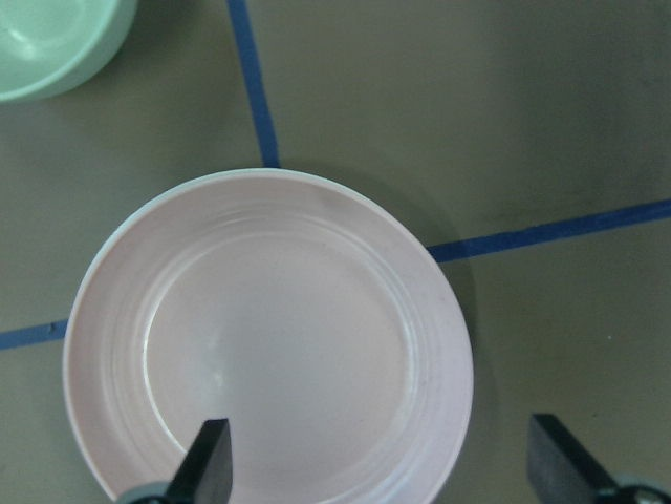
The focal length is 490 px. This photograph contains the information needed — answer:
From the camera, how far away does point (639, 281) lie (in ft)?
0.91

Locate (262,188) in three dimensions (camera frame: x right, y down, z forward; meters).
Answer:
(-0.038, -0.032, 0.241)

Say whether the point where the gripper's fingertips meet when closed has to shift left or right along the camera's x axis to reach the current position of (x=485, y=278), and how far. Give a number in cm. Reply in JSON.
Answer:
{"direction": "right", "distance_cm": 7.1}

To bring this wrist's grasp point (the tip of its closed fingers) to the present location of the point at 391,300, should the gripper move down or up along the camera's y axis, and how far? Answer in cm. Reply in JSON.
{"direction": "up", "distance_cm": 3.2}

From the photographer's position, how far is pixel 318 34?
0.859 ft

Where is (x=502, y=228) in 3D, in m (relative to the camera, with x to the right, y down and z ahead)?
(0.092, -0.014, 0.272)

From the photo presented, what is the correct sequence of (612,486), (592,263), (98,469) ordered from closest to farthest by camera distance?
(612,486) < (98,469) < (592,263)

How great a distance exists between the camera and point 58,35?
0.26m

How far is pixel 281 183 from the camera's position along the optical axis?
0.24 m

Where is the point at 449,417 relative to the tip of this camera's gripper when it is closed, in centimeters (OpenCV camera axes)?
(4.5, 2.7, 9.2)

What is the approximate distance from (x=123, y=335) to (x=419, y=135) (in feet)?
0.63

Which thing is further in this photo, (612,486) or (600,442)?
(600,442)

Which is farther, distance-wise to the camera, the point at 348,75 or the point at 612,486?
the point at 348,75

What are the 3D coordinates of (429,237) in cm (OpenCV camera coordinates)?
(5.1, -0.9, 27.2)

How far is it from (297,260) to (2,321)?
0.17 meters

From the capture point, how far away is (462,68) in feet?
0.87

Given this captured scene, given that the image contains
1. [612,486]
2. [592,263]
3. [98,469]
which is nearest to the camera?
[612,486]

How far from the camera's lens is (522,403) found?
28.2 cm

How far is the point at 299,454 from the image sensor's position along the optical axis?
274mm

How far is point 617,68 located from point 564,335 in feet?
0.49

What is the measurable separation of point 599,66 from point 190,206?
9.09 inches

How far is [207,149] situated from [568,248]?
0.21 meters

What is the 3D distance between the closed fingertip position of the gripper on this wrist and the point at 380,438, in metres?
0.12

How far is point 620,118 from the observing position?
0.27m

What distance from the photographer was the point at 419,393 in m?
0.26

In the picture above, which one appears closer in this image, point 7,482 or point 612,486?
point 612,486

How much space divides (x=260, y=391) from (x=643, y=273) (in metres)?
0.23
